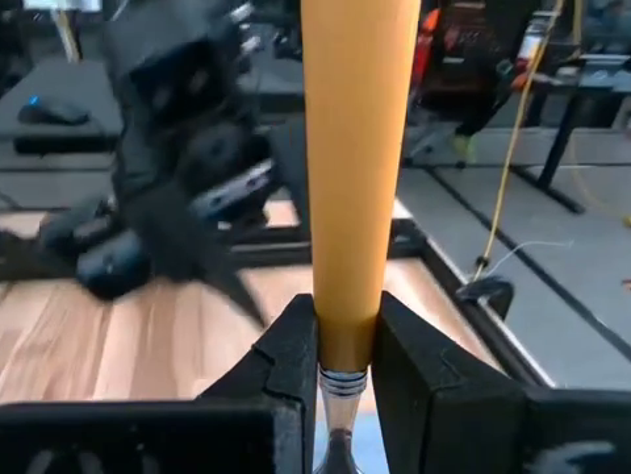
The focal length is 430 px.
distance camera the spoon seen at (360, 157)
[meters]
It's about 0.069 meters away.
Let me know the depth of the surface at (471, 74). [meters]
Its depth is about 2.027 meters.
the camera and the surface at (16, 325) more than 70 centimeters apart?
No
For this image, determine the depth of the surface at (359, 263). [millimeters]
It's 83 millimeters away.
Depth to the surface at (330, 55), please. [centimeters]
About 6.1 centimeters from the camera.
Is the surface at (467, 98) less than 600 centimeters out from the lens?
Yes
